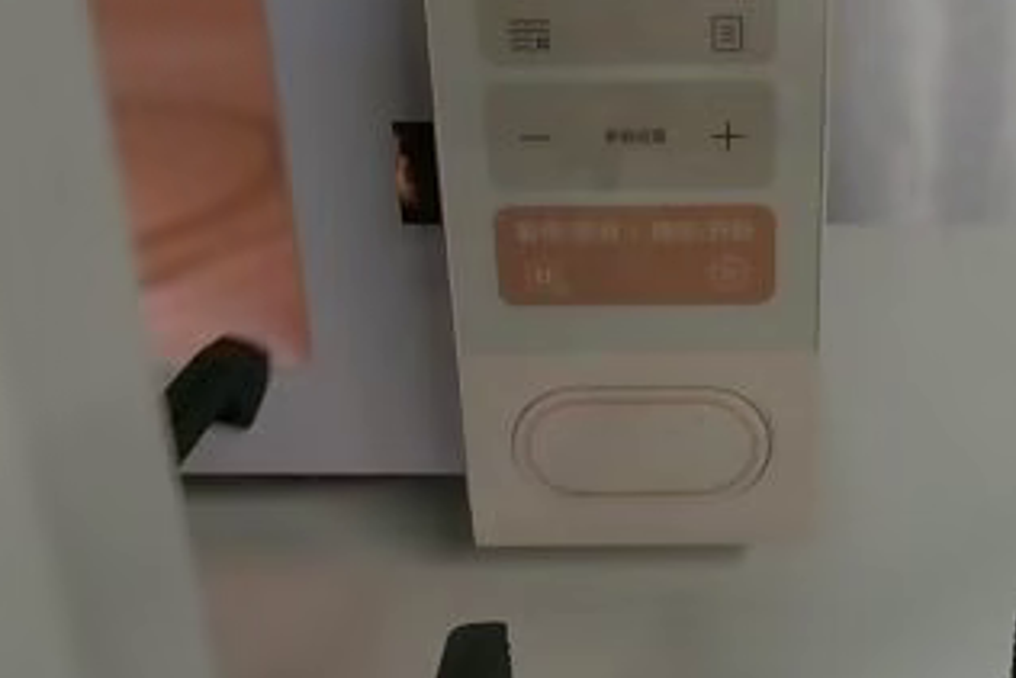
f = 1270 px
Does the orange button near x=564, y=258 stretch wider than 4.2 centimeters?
No.
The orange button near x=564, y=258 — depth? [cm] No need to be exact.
27 centimeters.
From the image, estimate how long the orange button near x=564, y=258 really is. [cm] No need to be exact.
6 centimeters.
